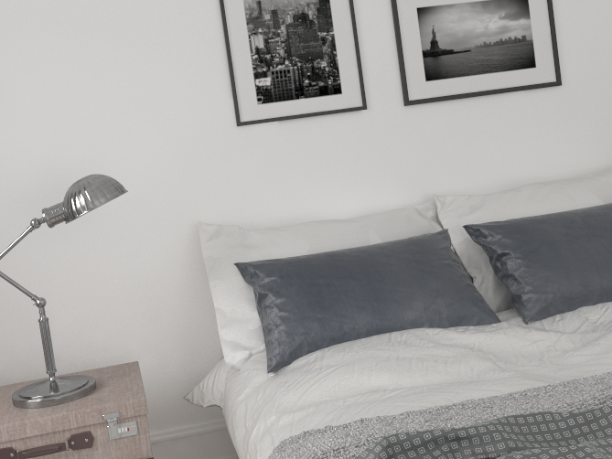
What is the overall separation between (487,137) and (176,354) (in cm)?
158

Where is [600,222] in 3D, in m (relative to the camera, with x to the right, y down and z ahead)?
(1.08, -0.03, 3.04)

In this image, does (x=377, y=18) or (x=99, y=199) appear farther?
(x=377, y=18)

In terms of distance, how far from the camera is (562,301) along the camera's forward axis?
9.29 ft

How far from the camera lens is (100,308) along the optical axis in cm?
313

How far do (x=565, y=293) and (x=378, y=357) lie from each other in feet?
2.49

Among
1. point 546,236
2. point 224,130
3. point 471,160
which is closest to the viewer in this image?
point 546,236

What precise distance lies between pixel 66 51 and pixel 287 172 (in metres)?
0.98

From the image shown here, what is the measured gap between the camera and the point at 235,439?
2456 millimetres

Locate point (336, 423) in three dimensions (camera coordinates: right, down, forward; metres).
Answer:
(0.08, 0.50, 2.09)

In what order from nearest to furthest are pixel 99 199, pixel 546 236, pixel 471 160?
1. pixel 99 199
2. pixel 546 236
3. pixel 471 160

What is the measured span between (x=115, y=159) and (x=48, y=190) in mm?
279

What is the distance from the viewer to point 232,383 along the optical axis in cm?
271

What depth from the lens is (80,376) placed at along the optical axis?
107 inches

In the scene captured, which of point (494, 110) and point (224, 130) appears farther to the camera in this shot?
point (494, 110)

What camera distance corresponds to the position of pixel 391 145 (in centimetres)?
338

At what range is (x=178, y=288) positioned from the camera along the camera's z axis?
126 inches

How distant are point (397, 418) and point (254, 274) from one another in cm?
98

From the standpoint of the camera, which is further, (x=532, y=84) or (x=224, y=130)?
(x=532, y=84)

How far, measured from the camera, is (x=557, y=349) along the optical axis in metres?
2.55

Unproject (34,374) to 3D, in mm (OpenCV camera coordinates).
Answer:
(-1043, 557, 3082)

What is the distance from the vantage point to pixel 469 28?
3.43 m

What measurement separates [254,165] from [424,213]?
0.72 metres
